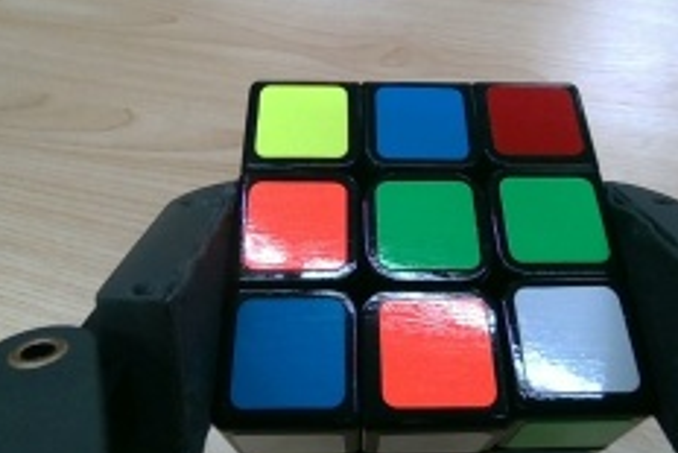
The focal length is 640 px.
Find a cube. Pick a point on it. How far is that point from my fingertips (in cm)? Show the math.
Where the fingertips would meet: pixel (416, 226), depth: about 11.2 cm
Cube: pixel (422, 226), depth: about 9.0 cm
Ahead = object depth - fingertip depth = 9.0 - 11.2 = -2.2 cm
Right of the fingertips: about -0.1 cm
Down from the fingertips: about -0.1 cm
Distance = sqrt(ahead^2 + right^2 + down^2) = sqrt((-2.2)^2 + (-0.1)^2 + (-0.1)^2) = 2.2 cm
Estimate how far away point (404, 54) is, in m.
0.259
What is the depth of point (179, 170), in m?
0.224
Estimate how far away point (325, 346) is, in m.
0.080
